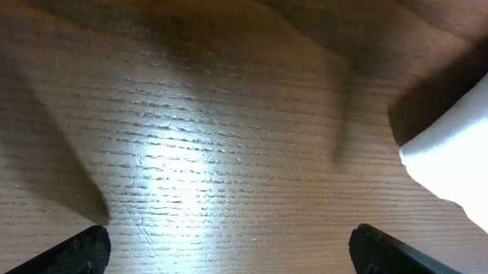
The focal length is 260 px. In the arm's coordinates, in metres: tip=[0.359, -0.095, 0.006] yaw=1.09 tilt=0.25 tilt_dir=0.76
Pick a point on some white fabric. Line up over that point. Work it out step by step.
White fabric: at (443, 156)
Spot straight below the gripper: (219, 207)
Error right in the picture ~ 0.085 m
Error up in the picture ~ 0.024 m
Picture right, in the arm's axes = (cos(yaw), sin(yaw)) = (cos(1.09), sin(1.09)) = (0.462, 0.887)
Picture up, in the arm's axes = (-sin(yaw), cos(yaw)) = (-0.887, 0.462)
Move = error right * picture right + error up * picture up = 0.085 * (0.462, 0.887) + 0.024 * (-0.887, 0.462) = (0.018, 0.086) m
New position = tip + move = (0.359, -0.095) + (0.018, 0.086) = (0.377, -0.009) m
Length of the move = sqrt(0.018**2 + 0.086**2) = 0.088 m
Lined up to begin with (within 0.02 m)? 0.088 >= 0.02, so no
